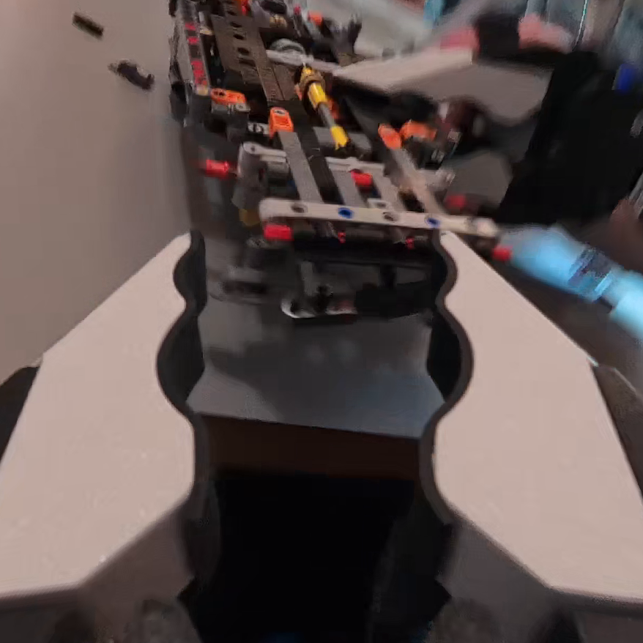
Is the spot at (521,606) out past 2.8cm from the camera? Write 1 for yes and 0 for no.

1

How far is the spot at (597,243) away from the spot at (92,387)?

Around 39.6cm

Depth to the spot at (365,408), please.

Around 23.5cm

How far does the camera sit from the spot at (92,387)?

Around 8.7cm

